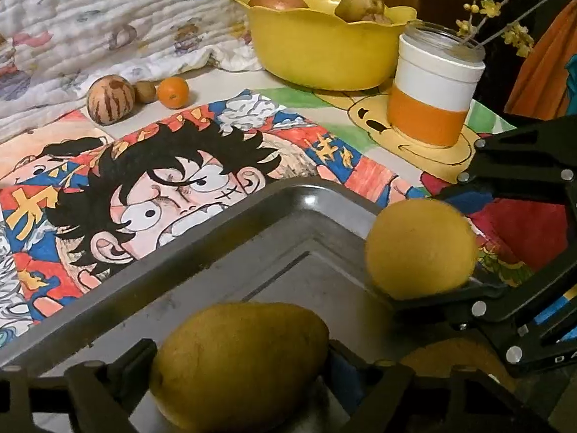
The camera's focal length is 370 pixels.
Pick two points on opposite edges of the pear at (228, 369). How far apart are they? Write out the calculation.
Real span ≈ 6.4 cm
Edge pixels: (150, 375), (324, 363)
Apparent span = sqrt((324 - 150)^2 + (375 - 363)^2) = 174 px
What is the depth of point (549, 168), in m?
0.136
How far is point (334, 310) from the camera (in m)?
0.194
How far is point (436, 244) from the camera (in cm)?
15.7
